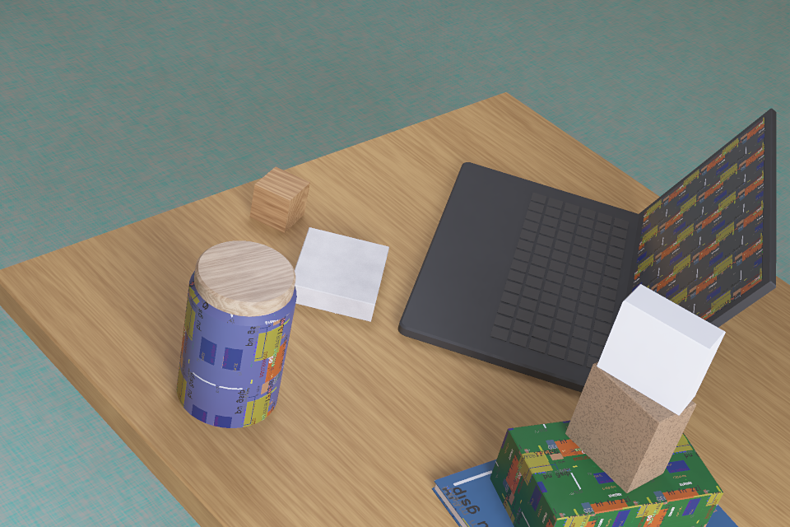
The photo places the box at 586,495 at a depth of 0.97 m.
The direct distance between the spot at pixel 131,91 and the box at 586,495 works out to 1.80 m.
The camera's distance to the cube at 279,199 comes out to 1.25 m.
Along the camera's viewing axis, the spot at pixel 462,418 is 1.11 m out.
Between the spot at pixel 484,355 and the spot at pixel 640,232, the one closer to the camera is the spot at pixel 484,355.
